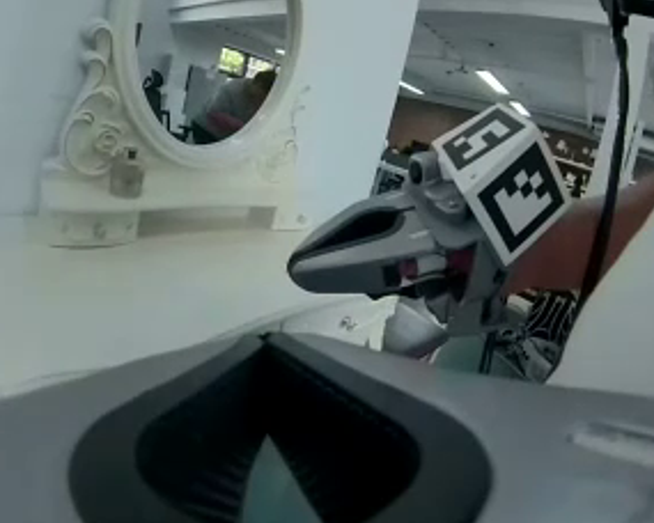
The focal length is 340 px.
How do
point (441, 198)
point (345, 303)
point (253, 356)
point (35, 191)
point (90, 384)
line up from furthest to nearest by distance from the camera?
point (345, 303), point (35, 191), point (441, 198), point (253, 356), point (90, 384)

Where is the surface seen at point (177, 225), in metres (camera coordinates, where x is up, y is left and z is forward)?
(0.079, 0.369, 0.809)

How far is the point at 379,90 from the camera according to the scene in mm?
1275

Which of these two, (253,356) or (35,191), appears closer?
(253,356)

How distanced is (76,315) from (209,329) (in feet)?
0.716

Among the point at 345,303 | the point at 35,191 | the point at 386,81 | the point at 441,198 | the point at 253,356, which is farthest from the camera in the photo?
the point at 386,81

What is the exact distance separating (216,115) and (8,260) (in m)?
0.618

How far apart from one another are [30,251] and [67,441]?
0.646 metres

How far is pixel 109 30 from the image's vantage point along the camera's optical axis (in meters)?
0.491

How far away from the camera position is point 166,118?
2.373 ft

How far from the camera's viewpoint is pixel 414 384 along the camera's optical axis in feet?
0.306

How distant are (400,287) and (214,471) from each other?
189mm

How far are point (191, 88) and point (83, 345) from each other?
0.651 meters

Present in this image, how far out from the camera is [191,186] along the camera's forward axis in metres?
0.785

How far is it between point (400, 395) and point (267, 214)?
959mm

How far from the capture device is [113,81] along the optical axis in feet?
1.825

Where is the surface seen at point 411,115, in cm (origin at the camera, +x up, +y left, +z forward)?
(217.4, -137.4, 504.6)

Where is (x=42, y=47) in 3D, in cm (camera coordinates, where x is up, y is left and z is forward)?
(40.0, 54.9, 44.0)

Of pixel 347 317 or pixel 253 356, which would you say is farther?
pixel 347 317

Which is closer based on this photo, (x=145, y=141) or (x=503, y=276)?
(x=503, y=276)

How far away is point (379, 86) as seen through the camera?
1.263 metres

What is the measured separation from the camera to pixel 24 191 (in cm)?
55.0

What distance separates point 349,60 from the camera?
107.2 cm
